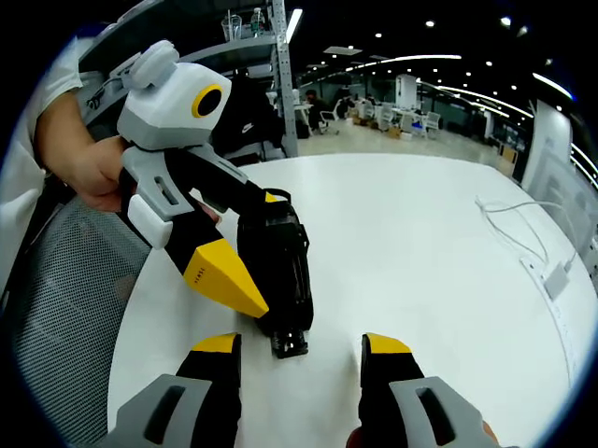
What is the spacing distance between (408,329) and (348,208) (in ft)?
0.595

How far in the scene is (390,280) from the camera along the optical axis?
0.181 metres

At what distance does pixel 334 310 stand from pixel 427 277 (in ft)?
0.360

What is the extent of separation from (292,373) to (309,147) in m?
2.907

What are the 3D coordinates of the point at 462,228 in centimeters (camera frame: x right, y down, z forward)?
(25.0, -1.4, 23.4)

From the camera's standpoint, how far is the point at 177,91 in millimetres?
69

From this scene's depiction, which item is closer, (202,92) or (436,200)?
(202,92)

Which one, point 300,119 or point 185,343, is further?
point 300,119

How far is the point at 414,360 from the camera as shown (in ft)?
0.227

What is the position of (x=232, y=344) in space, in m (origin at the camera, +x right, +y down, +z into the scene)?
(-0.035, 0.055, 0.085)

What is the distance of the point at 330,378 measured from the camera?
11.9 cm

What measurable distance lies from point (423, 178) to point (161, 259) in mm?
502

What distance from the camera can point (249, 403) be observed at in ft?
0.339

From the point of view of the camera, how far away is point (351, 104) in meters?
3.835

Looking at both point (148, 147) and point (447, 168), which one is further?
point (447, 168)

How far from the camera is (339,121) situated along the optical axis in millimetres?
4039

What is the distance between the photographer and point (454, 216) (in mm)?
257

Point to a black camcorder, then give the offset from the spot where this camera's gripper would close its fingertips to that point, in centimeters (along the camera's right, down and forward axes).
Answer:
[280,256], offset (-1.7, -5.0, -0.3)
